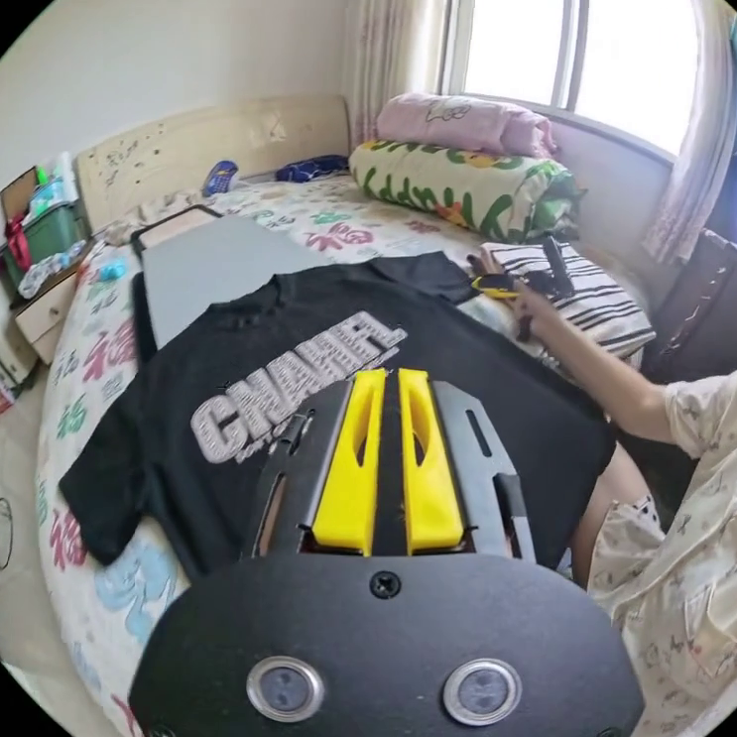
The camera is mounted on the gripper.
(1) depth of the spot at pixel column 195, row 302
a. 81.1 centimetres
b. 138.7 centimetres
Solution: a.
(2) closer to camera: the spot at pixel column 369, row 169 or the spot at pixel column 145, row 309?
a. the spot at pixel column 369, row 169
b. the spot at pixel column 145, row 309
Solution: b.
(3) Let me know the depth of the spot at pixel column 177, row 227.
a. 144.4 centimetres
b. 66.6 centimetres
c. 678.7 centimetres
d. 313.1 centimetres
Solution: a.
